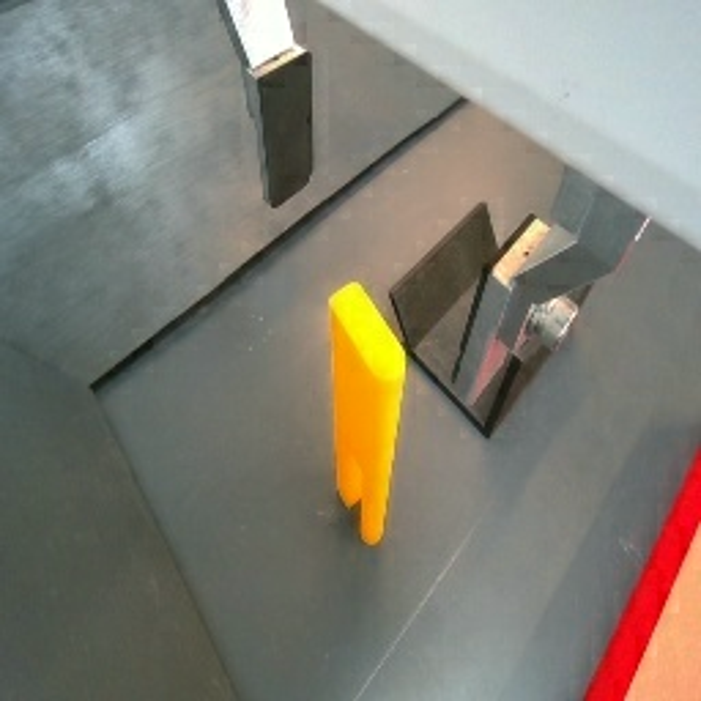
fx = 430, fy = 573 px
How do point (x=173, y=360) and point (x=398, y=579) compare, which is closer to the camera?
Point (x=398, y=579)
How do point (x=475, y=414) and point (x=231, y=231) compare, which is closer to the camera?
Point (x=475, y=414)
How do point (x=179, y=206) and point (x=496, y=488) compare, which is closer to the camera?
Point (x=496, y=488)
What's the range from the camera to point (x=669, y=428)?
31.9 centimeters
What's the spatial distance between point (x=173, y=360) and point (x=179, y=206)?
9.6 centimeters
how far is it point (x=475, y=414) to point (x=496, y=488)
4.2 centimeters
